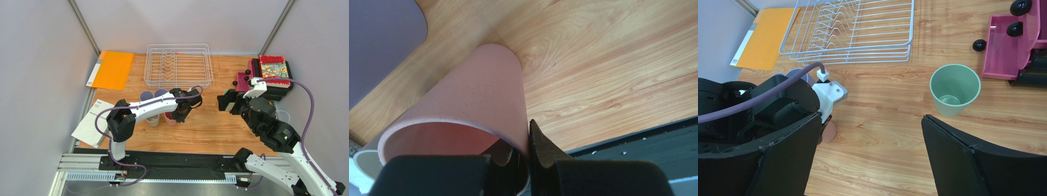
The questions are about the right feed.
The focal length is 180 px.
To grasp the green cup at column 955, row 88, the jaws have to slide right.
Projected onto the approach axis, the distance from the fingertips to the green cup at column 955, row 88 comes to 19.5 cm.
